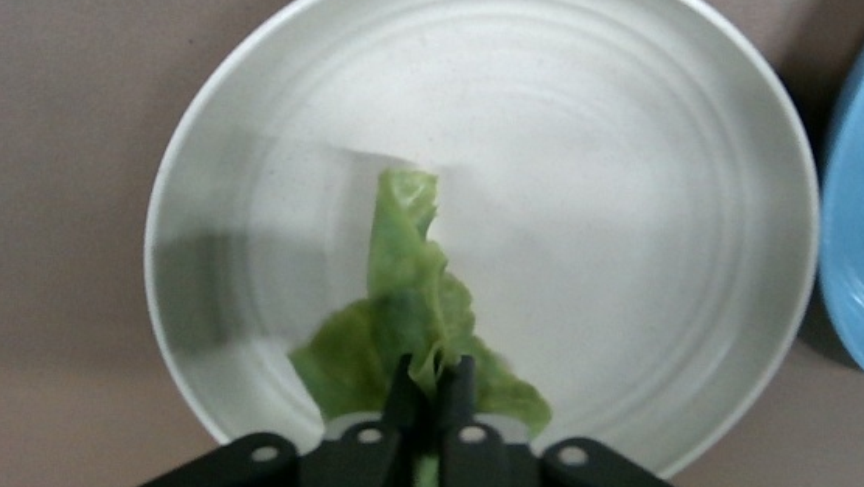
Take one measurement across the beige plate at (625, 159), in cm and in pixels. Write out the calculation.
Physical size ≈ 18.6 cm
Edges: (157, 175), (815, 226)
Size in pixels = √((815 - 157)² + (226 - 175)²) = 660 px
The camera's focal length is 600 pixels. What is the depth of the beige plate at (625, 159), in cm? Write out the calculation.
Depth = focal length × physical size / size in pixels = 600 × 18.6 / 660 = 16.9 cm
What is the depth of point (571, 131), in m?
0.180
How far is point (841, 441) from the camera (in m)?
0.249
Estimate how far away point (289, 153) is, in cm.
16.9
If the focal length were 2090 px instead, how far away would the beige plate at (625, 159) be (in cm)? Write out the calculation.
Depth = focal length × physical size / size in pixels = 2090 × 18.6 / 660 = 58.9 cm
